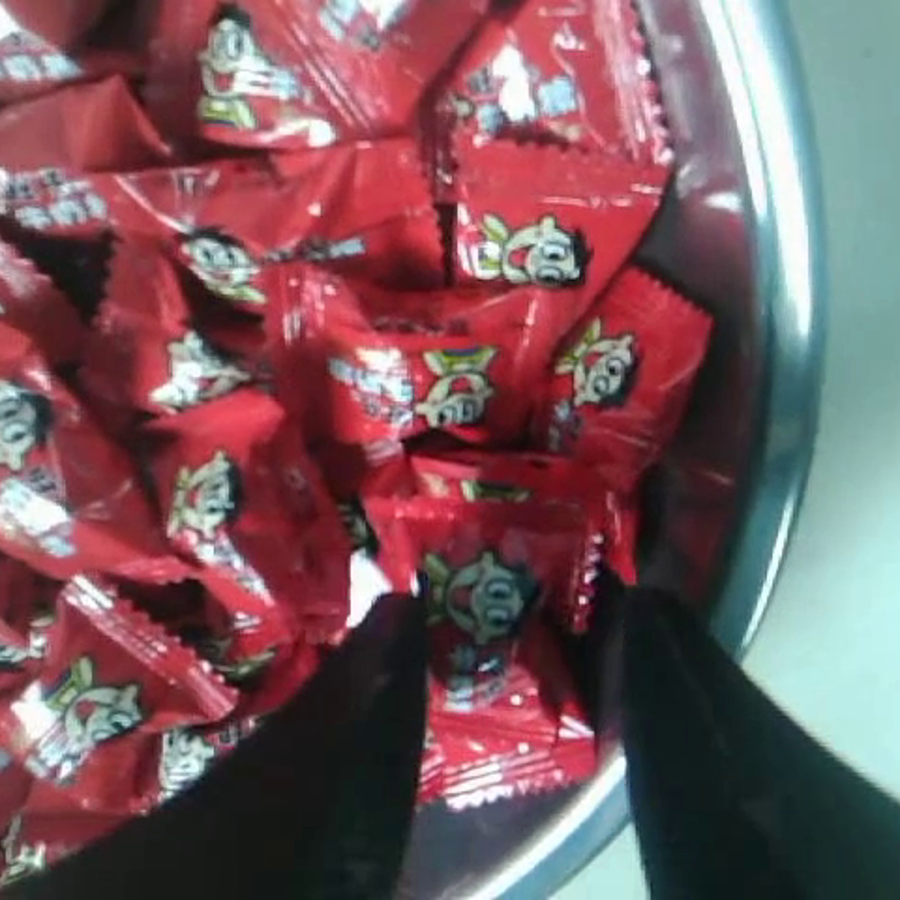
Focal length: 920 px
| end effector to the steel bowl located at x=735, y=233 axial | 0.016 metres |
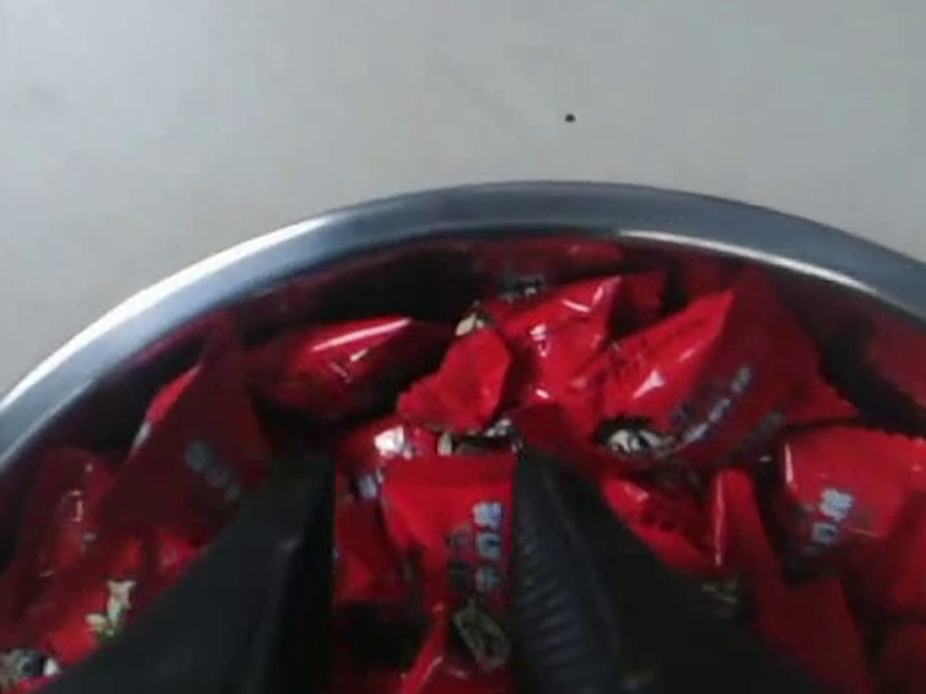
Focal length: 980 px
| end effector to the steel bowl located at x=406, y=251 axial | 0.035 metres |
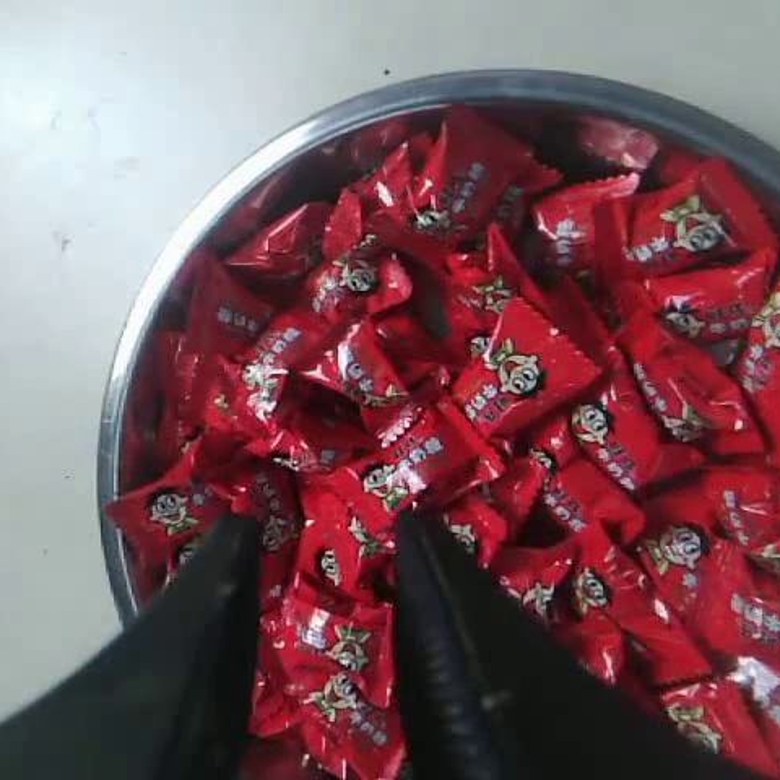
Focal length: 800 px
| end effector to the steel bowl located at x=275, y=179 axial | 0.138 metres |
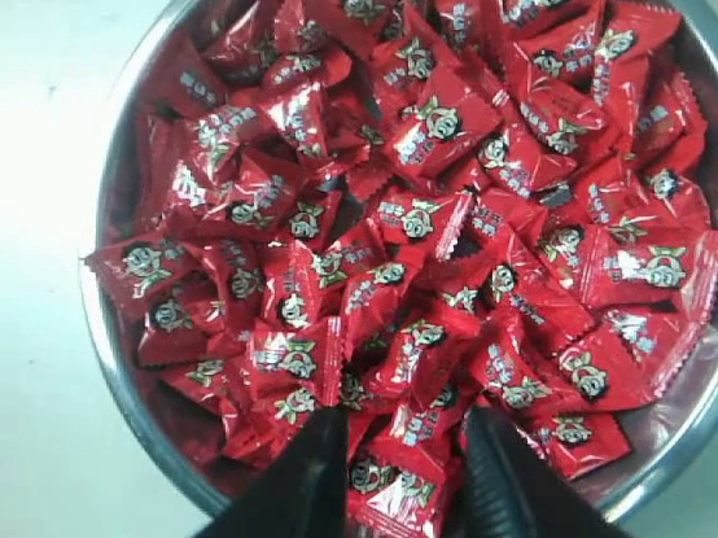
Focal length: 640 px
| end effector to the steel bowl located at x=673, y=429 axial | 0.064 metres |
